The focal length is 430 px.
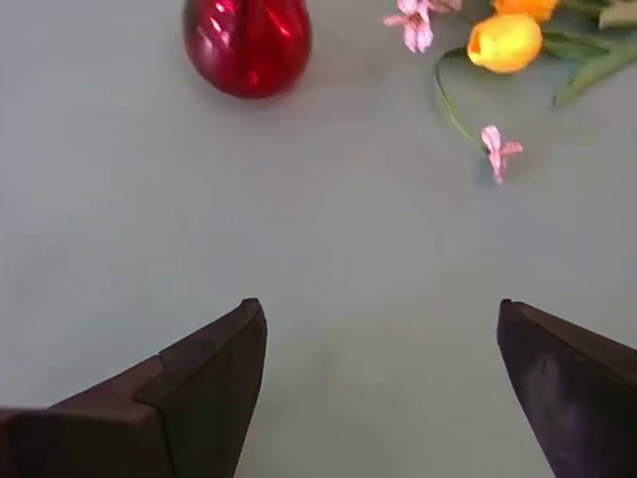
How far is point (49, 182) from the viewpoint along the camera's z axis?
22.1 cm

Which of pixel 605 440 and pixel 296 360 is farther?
pixel 296 360

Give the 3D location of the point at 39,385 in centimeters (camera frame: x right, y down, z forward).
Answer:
(-12.2, 6.4, 19.4)

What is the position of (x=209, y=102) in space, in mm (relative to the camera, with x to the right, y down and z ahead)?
(-61, -76, 246)

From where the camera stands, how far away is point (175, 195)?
0.748 feet

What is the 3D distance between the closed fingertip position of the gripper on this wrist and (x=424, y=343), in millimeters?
126

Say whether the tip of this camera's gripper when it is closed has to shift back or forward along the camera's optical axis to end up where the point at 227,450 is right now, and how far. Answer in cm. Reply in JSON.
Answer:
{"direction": "back", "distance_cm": 2.7}

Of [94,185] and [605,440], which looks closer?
[605,440]

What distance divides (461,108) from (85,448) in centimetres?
27.4

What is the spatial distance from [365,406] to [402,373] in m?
0.025

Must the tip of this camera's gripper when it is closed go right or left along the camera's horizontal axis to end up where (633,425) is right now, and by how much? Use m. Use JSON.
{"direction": "right", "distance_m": 0.030}

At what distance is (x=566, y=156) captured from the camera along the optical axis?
272 mm

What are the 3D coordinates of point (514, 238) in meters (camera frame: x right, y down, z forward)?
(0.117, 0.000, 0.249)

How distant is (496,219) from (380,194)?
0.073 meters

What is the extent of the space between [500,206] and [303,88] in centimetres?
13.9

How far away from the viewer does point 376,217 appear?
240mm

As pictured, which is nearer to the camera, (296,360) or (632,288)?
(296,360)

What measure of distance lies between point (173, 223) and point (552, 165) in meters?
0.233

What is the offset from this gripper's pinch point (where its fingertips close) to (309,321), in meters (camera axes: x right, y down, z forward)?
(-0.022, 0.022, 0.110)

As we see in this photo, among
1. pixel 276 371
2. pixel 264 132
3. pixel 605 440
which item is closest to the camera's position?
pixel 605 440

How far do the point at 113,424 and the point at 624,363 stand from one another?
0.076 meters

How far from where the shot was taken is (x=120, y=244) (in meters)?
0.217

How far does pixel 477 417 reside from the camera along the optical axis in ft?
0.708

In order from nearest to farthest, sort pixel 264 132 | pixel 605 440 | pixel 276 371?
pixel 605 440, pixel 276 371, pixel 264 132

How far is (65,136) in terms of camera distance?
22.9 cm

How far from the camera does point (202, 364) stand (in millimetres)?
72

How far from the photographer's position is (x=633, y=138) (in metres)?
0.286
